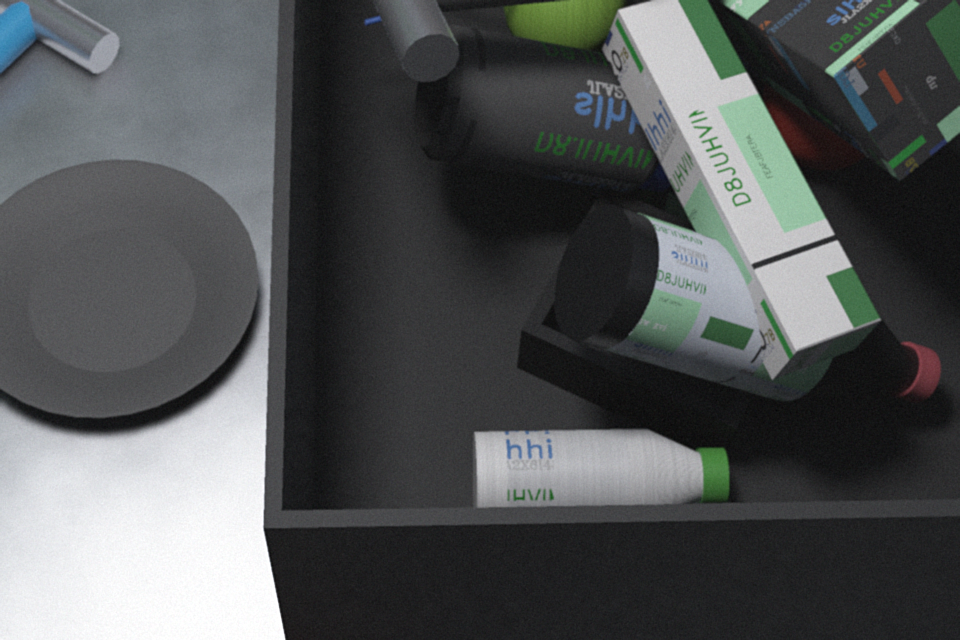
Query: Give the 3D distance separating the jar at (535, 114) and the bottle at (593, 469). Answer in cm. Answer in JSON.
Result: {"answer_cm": 18.5}
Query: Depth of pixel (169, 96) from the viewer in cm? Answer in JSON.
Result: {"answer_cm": 101.1}
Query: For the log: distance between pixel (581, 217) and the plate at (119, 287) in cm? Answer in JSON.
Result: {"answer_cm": 26.6}
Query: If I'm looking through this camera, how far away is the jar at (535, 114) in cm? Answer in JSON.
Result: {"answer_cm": 87.0}
